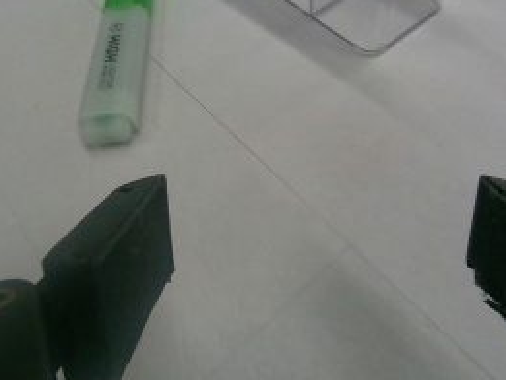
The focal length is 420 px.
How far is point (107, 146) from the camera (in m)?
0.190
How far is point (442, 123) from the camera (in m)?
0.186
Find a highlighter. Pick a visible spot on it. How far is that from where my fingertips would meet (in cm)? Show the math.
Where the fingertips would meet: pixel (315, 210), depth ~ 11.2 cm
Highlighter: pixel (115, 53), depth ~ 19.8 cm
Ahead = object depth - fingertip depth = 19.8 - 11.2 = 8.6 cm
Right of the fingertips ~ -8.8 cm
Down from the fingertips ~ -6.8 cm
Total distance = sqrt(ahead**2 + right**2 + down**2) = sqrt(8.6**2 + (-8.8)**2 + (-6.8)**2) = 14.1 cm
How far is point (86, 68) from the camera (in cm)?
21.7
